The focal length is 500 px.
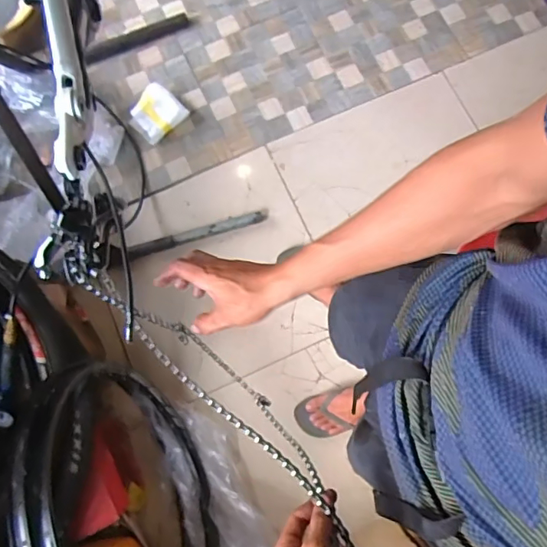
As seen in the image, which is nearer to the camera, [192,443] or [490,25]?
[192,443]

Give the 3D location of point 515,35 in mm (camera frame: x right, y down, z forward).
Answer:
(757, -743, 1573)

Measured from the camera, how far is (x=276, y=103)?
1.55m

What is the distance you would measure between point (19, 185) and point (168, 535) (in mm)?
1035

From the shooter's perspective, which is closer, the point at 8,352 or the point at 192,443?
the point at 8,352

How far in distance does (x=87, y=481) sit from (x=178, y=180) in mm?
841

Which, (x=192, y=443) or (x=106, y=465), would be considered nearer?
(x=106, y=465)

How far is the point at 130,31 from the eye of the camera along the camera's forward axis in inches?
63.21

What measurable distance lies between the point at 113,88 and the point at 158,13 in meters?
0.31

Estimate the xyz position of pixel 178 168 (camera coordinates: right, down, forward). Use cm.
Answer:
(-28.6, -31.3, 150.7)

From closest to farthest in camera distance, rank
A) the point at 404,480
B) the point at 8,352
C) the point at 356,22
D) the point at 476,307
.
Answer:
the point at 476,307
the point at 404,480
the point at 8,352
the point at 356,22

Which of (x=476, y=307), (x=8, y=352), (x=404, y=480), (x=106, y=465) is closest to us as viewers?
(x=476, y=307)

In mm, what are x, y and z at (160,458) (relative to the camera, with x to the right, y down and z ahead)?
(-300, 490, 1335)

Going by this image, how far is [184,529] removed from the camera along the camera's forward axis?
1.21 m

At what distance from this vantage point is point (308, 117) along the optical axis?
5.042 feet

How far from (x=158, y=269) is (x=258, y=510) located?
70.0 centimetres

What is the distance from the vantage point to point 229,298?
531 mm

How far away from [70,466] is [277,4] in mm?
1458

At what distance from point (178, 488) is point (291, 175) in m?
0.91

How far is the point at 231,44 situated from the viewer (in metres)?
1.56

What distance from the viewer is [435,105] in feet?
4.97

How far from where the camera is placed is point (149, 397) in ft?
4.00

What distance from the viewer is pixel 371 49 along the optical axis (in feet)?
5.21
